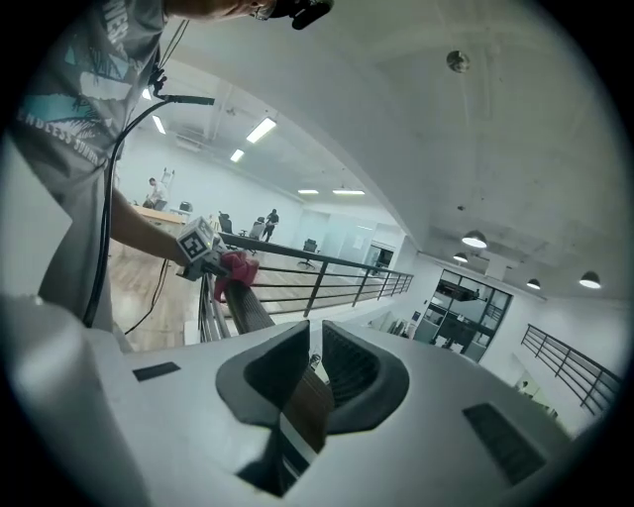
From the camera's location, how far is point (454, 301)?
17.369 ft

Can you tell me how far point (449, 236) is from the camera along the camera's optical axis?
212.23 inches

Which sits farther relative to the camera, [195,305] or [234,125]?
[234,125]

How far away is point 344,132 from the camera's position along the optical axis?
1.328m

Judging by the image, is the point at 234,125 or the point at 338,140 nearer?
the point at 338,140

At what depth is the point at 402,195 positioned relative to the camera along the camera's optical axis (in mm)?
2687

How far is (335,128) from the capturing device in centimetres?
124.9

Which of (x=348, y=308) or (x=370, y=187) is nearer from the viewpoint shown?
(x=370, y=187)

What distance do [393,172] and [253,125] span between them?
3.927 metres

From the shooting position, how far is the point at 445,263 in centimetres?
546.9

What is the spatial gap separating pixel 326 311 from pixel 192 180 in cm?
663.8

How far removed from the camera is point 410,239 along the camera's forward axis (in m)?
4.602

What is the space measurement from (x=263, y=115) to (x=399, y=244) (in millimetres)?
5278

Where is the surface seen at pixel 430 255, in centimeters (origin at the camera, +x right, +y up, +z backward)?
(519.4, -23.6, -595.5)

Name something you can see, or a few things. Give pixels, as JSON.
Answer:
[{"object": "handrail", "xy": [253, 312]}]

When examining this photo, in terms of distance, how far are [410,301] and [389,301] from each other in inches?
133.66

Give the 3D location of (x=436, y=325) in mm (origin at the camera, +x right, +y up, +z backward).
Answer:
(5605, -3525, -5549)

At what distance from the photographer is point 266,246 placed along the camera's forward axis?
1293 millimetres
